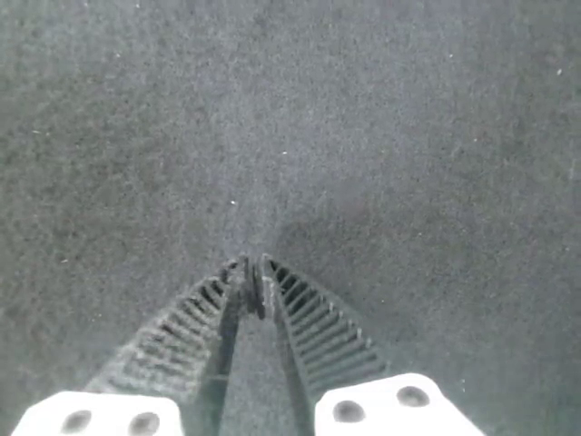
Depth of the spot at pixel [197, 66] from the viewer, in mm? 143
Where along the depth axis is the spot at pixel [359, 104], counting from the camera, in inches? 5.6
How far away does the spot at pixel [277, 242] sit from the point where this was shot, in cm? 14.6
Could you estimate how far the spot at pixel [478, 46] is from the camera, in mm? 142
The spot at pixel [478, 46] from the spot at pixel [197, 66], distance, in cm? 9.7
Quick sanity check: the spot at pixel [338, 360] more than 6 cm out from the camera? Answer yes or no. Yes
